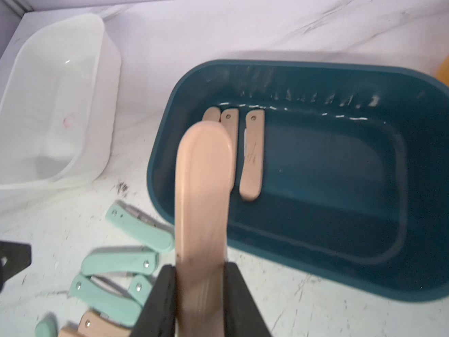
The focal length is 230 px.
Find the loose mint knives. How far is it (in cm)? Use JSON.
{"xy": [140, 225], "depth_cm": 27.2}
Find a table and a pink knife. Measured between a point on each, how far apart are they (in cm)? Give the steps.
Table: at (316, 31), depth ≈ 30.1 cm
Pink knife: at (205, 176), depth ≈ 9.2 cm
Gap in the image plane ≈ 21.6 cm
Depth gap = 30.1 − 9.2 = 20.9 cm
Total distance = √(gap in the image plane² + depth gap²) = √(21.6² + 20.9²) = 30.1 cm
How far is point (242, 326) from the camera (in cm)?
6.3
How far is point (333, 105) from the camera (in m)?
0.248
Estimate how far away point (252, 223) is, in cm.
24.2
